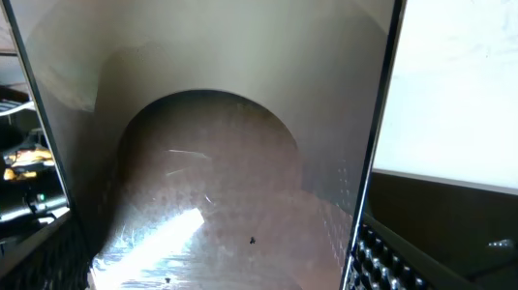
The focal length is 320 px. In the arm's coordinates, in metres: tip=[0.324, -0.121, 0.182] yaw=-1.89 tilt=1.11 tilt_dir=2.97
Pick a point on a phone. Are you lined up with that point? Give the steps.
Phone: pixel (205, 48)
Spot straight below the gripper: (221, 227)
Error right in the image ≈ 0.010 m (measured parallel to the ground, though from here the point appears left of the landing spot)
Error up in the image ≈ 0.027 m
Image right, in the arm's axes = (cos(yaw), sin(yaw)) = (cos(-1.89), sin(-1.89)) = (-0.314, -0.949)
Image up, in the arm's axes = (-sin(yaw), cos(yaw)) = (0.949, -0.314)
Move = error right · image right + error up · image up = 0.010 · (-0.314, -0.949) + 0.027 · (0.949, -0.314) = (0.022, -0.018) m
Goal = tip + move = (0.324, -0.121) + (0.022, -0.018) = (0.346, -0.139) m
Length of the move = √(0.022² + (-0.018)²) = 0.028 m
Lined up (within 0.02 m)? 0.028 ≥ 0.02, so no
